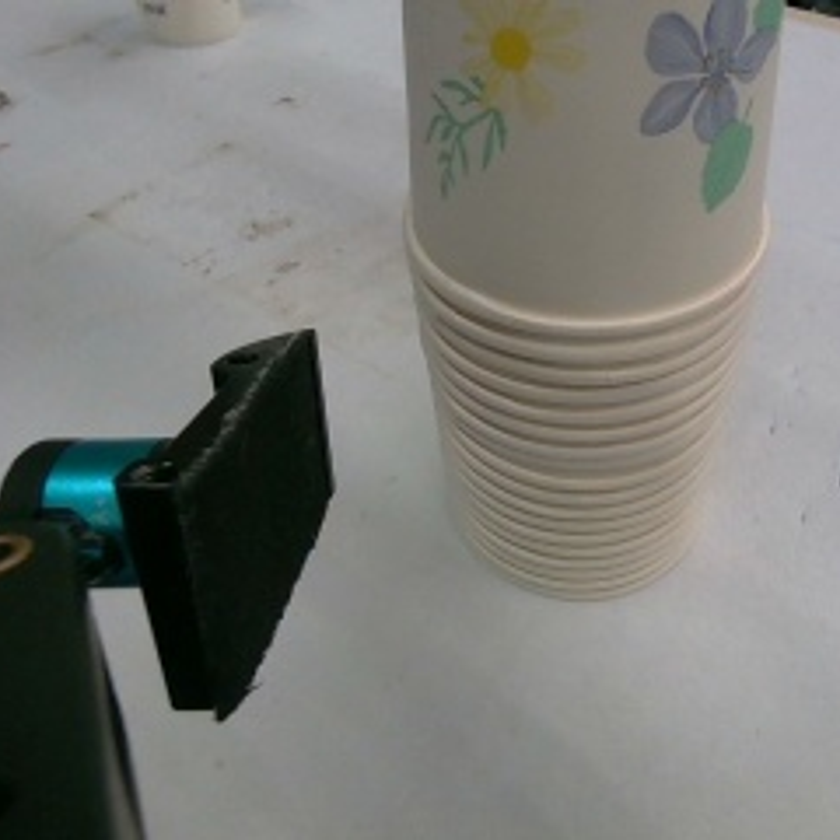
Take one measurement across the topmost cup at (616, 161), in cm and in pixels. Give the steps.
Real span: about 5.8 cm
Opposite edges: (411, 161), (764, 161)
Span in the image = 764 - 411 = 353 px
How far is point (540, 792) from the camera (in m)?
0.167
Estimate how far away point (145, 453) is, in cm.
8.5
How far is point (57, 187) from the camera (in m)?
0.334
